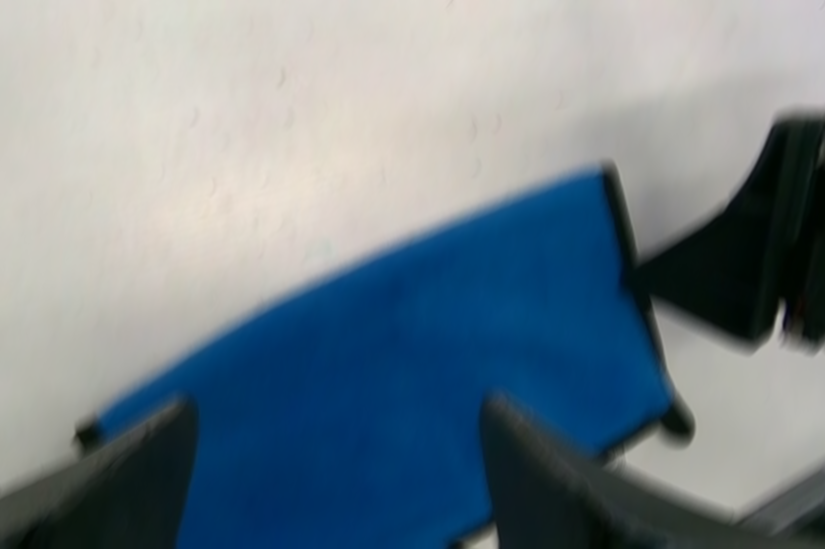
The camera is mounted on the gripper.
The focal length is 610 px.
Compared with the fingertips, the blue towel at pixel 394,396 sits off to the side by 1.9 cm right.
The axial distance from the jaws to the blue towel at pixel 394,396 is 7.6 cm.
